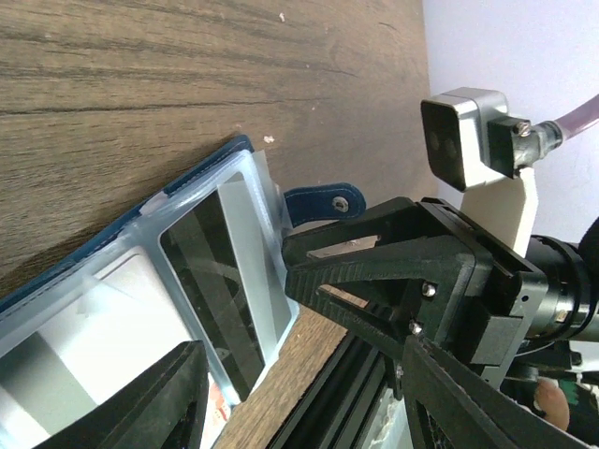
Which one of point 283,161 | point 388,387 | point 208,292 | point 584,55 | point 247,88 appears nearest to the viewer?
point 208,292

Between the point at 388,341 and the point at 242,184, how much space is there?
0.100 metres

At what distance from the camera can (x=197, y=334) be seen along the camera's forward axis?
141 mm

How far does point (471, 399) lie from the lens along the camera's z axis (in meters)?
0.061

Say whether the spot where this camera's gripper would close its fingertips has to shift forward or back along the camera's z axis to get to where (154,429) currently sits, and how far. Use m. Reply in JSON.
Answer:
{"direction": "back", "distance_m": 0.031}

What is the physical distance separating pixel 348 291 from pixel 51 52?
17.1cm

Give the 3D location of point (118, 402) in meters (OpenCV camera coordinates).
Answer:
(-0.031, 0.030, 0.061)

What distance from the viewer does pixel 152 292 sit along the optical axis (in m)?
0.125

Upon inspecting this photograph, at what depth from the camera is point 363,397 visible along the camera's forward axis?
1.017ft

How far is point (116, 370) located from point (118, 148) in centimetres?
7.4

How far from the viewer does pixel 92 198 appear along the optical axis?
11.8cm

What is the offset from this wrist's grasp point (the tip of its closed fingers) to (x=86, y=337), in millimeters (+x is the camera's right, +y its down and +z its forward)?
(-64, -3, 11)

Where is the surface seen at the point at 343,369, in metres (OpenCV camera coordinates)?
(0.031, 0.110, 0.285)

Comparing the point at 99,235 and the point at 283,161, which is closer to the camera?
the point at 99,235

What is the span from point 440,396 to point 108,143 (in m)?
0.123

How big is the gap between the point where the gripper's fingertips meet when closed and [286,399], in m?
0.136

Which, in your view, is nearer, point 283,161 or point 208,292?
point 208,292

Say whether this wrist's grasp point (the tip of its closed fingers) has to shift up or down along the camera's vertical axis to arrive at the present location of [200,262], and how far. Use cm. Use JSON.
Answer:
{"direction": "up", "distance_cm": 2.1}

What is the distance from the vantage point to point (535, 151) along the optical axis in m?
0.150

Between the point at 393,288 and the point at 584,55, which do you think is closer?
the point at 393,288

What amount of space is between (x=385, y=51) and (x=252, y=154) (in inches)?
11.19

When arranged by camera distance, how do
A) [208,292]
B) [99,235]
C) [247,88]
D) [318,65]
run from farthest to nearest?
[318,65] > [247,88] > [208,292] > [99,235]

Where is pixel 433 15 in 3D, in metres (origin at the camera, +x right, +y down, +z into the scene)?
(0.212, -0.344, 0.588)

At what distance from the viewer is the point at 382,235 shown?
202 mm

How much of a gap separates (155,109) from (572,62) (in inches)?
24.50

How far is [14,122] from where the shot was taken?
0.100 m

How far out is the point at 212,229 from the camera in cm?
14.4
